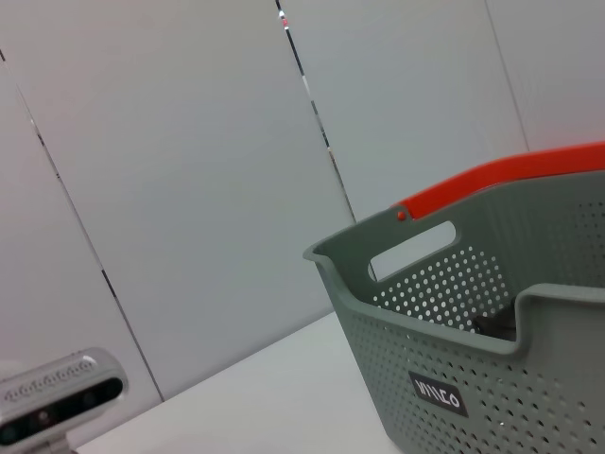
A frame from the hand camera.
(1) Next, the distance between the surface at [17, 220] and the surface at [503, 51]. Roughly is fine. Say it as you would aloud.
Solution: six hundred forty-seven millimetres
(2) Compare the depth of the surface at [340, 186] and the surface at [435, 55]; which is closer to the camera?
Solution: the surface at [435, 55]
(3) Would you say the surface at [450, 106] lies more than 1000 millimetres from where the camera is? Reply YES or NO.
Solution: NO
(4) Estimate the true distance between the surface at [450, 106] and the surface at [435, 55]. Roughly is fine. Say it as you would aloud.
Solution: sixty-two millimetres
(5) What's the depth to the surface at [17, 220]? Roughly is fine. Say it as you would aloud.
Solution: seven hundred eighty-three millimetres
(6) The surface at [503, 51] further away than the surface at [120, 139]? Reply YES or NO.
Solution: NO
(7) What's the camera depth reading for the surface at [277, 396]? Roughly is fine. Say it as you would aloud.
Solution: seven hundred fourteen millimetres
